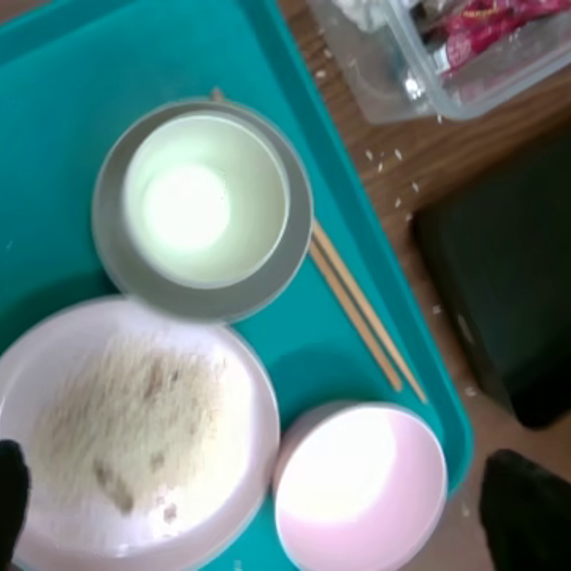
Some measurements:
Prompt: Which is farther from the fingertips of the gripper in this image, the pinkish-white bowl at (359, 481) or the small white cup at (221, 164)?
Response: pinkish-white bowl

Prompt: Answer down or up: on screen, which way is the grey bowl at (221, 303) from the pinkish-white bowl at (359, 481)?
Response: up

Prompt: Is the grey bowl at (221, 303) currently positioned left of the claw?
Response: Yep

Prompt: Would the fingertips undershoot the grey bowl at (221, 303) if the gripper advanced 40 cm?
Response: Nope

